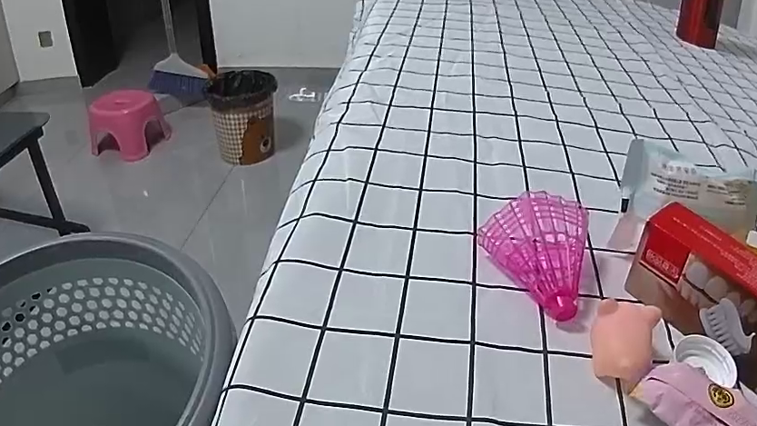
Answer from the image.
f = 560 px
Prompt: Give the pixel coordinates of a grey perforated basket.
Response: x=54, y=372

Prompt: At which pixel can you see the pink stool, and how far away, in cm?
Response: x=127, y=123, 187.7 centimeters

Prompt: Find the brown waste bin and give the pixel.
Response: x=242, y=118

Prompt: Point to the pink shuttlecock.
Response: x=540, y=254

